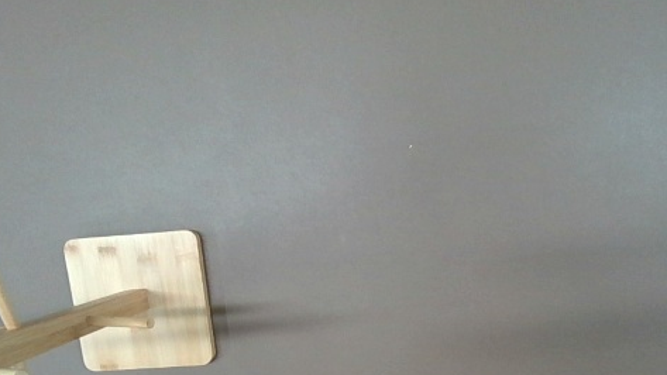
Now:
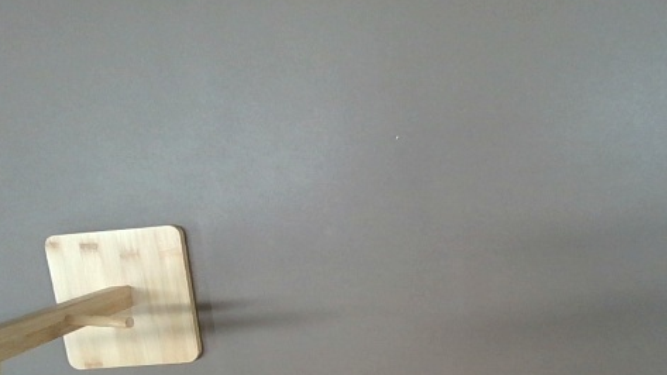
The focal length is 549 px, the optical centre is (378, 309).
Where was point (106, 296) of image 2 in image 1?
[124, 299]
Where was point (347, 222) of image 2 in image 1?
[360, 228]
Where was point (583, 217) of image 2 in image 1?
[591, 226]
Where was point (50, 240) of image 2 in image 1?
[68, 243]
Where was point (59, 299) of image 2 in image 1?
[77, 301]
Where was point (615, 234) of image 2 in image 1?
[623, 243]
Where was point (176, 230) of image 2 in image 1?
[193, 235]
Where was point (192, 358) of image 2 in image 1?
[206, 361]
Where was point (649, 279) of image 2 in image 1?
[656, 287]
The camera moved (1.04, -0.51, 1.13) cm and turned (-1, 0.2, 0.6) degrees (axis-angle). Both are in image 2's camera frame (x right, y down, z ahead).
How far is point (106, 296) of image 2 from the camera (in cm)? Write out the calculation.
Match in image 1: (124, 299)
Lens distortion: small
Without the rotation = (124, 299) rotated by (1, -0.2, -0.6) degrees = (121, 292)
Shift in x = 121 - 106 = 15 px
Pixels from centre = 121 - 378 = -257 px
Depth = (focal length * move right - pixels from centre * move ahead) / shift = (549 * 1.04 - (-257) * 1.13) / 15 = (570.96 - (-290.41)) / 15 = 861.37 / 15 = 57.4 cm
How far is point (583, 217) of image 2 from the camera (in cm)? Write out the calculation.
Match in image 1: (591, 226)
Lens distortion: small
Without the rotation = (591, 226) rotated by (1, -0.2, -0.6) degrees = (588, 214)
Shift in x = 588 - 583 = 5 px, too small to triangulate
Depth by eye: about 59.7 cm
